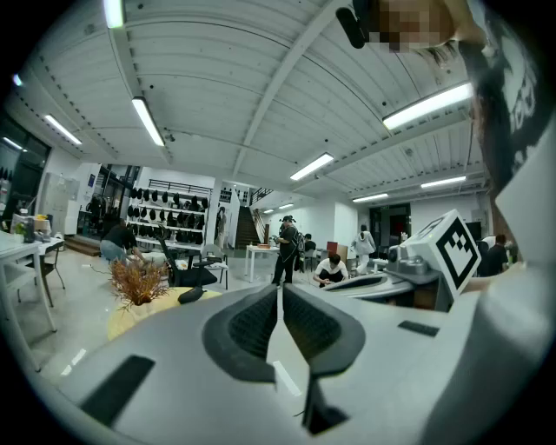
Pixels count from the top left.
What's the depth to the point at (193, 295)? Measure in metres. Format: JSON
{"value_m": 0.53}
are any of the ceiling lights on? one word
Yes
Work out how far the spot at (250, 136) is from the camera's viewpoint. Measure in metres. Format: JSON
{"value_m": 2.02}
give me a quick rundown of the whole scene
Wide fisheye view of a bright indoor workspace with a white ceiling and long strip lights. Several people are standing or sitting around, with white tables, a dried-looking plant on the left and shelves of dark items along the back. The gripper's dark jaws are at the bottom center, and someone is very close to the camera at the upper right.
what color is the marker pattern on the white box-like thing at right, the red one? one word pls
Black
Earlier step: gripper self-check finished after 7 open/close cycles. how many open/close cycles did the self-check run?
The self-check ran 7 open/close cycles.
